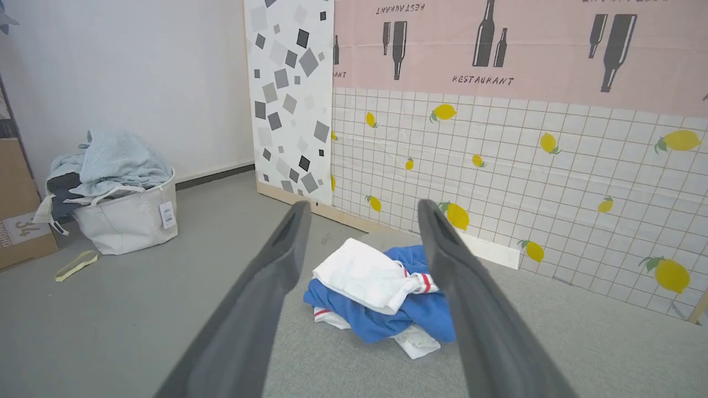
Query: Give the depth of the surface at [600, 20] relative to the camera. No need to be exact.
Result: 0.62 m
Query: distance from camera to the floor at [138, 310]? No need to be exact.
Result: 0.80 m
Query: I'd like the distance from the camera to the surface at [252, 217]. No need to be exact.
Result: 1.36 m
